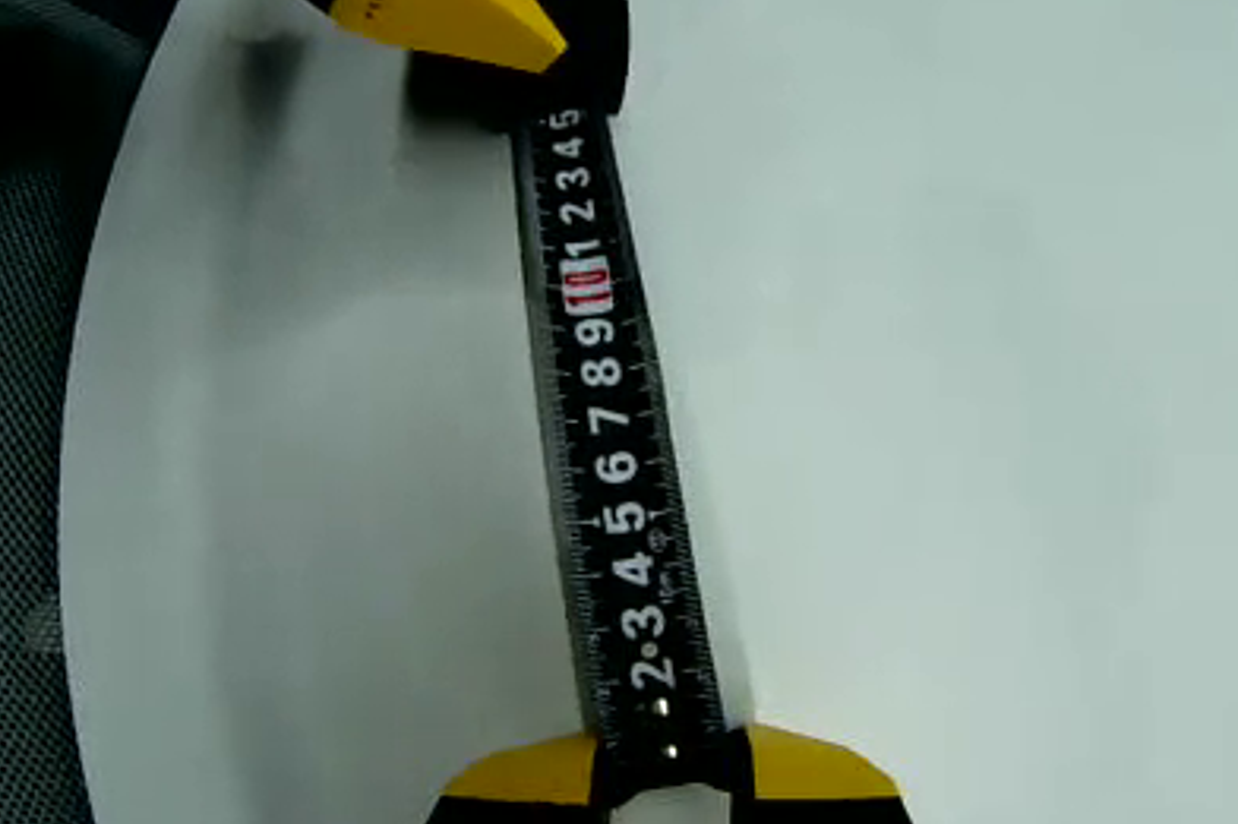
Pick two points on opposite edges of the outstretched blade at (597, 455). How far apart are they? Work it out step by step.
Actual span ≈ 2.2 cm
Edge pixels: (552, 465), (669, 441)
Apparent span = √((669 - 552)² + (465 - 441)²) = 119 px
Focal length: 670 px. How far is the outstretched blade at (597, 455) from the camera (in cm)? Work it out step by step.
Distance from the camera = focal length · actual span / apparent span = 670 · 2.2 / 119 = 12.4 cm
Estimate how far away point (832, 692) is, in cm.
12.3
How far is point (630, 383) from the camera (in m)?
0.124
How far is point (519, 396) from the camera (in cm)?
14.2
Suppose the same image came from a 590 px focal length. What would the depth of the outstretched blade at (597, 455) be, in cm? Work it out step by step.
Distance from the camera = focal length · actual span / apparent span = 590 · 2.2 / 119 = 10.9 cm
